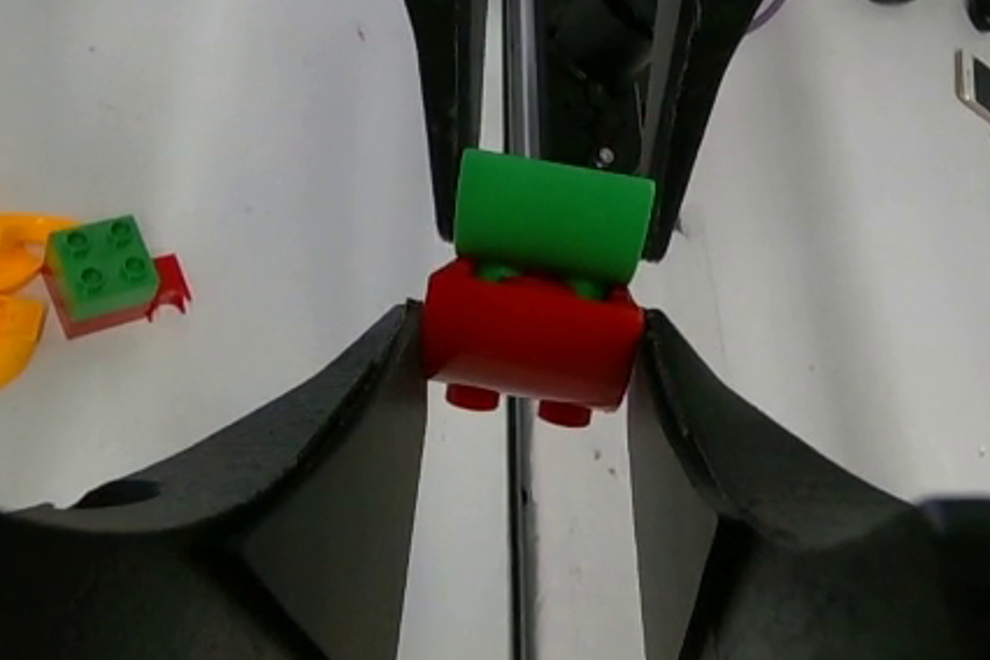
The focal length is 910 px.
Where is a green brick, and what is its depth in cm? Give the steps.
Pixel: (98, 263)
Edges: (91, 225), (114, 312)
Apparent size = √((114 − 91)² + (312 − 225)²) = 90 px
Actual size ≈ 3.5 cm
Distance from the camera = focal length × actual size ÷ apparent size = 910 × 3.5 ÷ 90 = 35.4 cm
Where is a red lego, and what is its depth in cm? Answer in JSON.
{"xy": [524, 338], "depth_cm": 13.7}
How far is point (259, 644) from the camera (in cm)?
6.7
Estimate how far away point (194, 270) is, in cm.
40.6
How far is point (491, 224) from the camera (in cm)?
14.9
